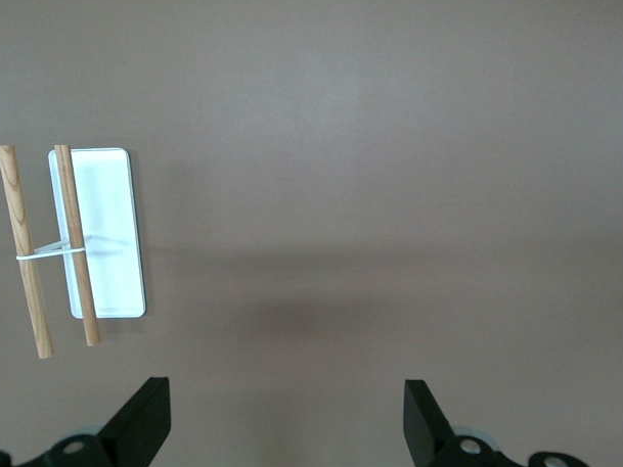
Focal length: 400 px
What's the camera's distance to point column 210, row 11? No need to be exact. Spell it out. fifty-one centimetres
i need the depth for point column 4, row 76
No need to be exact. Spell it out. fifty-two centimetres
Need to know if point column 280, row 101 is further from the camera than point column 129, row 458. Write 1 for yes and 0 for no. 1
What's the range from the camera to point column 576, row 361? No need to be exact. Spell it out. fifty-eight centimetres
